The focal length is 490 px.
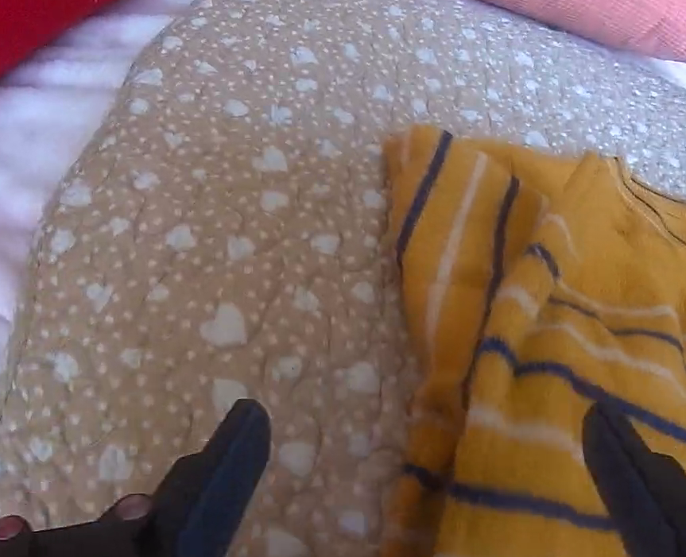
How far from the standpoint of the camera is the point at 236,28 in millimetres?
298

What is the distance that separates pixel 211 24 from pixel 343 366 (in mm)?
251

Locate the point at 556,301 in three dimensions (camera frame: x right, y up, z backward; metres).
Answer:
(0.079, -0.009, -0.169)

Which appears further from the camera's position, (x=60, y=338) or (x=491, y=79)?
(x=491, y=79)

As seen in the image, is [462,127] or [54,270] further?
[462,127]

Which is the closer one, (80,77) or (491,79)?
(80,77)

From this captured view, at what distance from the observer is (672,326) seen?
185 mm

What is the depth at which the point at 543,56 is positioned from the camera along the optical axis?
37.6 cm

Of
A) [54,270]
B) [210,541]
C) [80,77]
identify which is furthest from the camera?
[80,77]

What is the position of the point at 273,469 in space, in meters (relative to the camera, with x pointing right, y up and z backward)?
(-0.026, -0.066, -0.160)

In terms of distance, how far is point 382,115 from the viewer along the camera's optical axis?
0.283 metres

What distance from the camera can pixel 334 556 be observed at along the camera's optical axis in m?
0.146

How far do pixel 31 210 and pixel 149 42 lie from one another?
149 millimetres

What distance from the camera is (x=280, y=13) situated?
0.317 meters

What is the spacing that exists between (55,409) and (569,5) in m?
0.518

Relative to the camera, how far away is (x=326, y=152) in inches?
10.05

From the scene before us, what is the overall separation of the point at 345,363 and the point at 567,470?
3.71 inches

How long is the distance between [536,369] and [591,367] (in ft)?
0.092

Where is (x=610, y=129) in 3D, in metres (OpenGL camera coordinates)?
(0.215, 0.124, -0.343)

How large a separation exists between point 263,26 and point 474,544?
1.057ft

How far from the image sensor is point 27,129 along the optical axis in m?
0.226

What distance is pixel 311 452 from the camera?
0.545 feet

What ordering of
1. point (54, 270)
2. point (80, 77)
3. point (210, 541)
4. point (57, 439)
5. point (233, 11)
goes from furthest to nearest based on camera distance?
point (233, 11)
point (80, 77)
point (54, 270)
point (57, 439)
point (210, 541)
